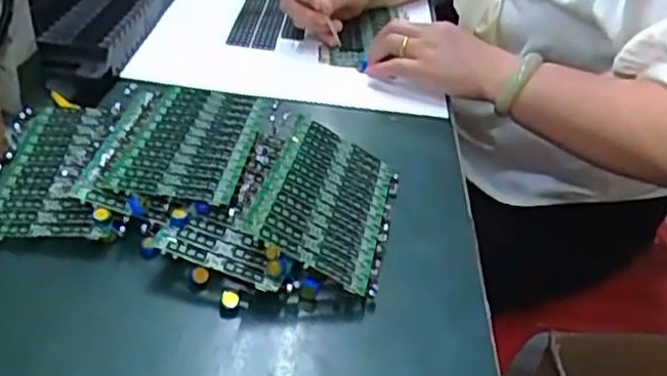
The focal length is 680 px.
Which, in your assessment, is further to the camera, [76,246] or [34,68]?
[34,68]

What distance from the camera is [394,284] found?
453 mm

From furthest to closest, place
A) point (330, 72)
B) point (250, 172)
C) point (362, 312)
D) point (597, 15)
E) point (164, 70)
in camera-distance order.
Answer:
point (164, 70), point (330, 72), point (597, 15), point (250, 172), point (362, 312)

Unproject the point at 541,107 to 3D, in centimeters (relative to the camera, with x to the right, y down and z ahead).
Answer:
(18.8, -7.3, 61.5)

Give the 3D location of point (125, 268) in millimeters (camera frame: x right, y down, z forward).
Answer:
(-136, 53, 446)

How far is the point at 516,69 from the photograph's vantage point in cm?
67.3

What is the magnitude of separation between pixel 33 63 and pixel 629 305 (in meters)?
0.78

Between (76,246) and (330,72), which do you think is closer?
(76,246)

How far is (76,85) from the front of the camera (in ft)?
1.95

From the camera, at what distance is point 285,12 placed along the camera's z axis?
2.434 ft

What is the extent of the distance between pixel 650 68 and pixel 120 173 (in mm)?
471

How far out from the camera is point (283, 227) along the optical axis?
433mm

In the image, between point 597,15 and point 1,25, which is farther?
point 597,15

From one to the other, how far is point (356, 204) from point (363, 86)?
23.7 centimetres

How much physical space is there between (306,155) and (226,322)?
0.15 m

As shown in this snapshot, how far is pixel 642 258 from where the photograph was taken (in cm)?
86.3

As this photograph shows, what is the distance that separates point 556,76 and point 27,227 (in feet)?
1.54

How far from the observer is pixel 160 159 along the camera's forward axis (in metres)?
0.49

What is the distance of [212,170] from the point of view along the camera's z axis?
0.48 meters

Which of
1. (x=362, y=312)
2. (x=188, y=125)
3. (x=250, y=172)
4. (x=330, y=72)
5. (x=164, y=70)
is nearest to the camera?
(x=362, y=312)

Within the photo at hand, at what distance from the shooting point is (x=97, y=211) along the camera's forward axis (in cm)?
45.4

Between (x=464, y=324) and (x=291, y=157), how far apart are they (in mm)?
167

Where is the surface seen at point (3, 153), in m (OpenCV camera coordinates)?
(-0.247, -0.026, 0.510)
